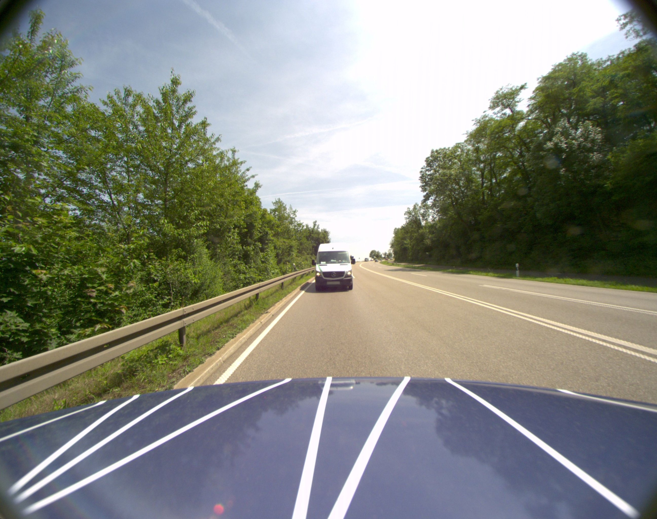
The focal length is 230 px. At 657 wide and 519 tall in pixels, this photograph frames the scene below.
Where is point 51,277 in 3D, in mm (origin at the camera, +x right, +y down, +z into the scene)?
(-4109, 234, 3401)

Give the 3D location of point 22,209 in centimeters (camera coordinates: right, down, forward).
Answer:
(-509, -88, 382)

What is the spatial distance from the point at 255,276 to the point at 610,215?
1097 inches

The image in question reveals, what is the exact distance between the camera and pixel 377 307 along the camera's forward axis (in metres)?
7.96

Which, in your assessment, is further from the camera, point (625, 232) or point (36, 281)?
point (625, 232)

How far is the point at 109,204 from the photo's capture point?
621 cm

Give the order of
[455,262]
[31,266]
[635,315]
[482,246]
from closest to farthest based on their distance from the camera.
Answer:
[31,266], [635,315], [482,246], [455,262]

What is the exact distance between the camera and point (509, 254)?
1040 inches

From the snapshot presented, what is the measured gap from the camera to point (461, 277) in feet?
59.8

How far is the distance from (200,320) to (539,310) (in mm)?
9216

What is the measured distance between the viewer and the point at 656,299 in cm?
804

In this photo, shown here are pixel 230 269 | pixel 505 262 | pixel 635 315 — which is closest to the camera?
pixel 635 315

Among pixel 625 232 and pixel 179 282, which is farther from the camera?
pixel 625 232

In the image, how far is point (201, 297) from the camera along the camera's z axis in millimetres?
8216

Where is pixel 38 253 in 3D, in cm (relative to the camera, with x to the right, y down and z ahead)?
(-400, -12, 317)

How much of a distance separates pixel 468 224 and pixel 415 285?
91.0 feet

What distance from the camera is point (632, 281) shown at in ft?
44.5

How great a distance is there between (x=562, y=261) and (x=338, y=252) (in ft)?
71.5

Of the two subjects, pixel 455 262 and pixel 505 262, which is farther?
pixel 455 262

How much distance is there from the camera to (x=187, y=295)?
7037 mm

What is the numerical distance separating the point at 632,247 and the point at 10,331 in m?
29.5

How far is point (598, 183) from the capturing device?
54.4ft

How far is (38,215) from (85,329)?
221 cm
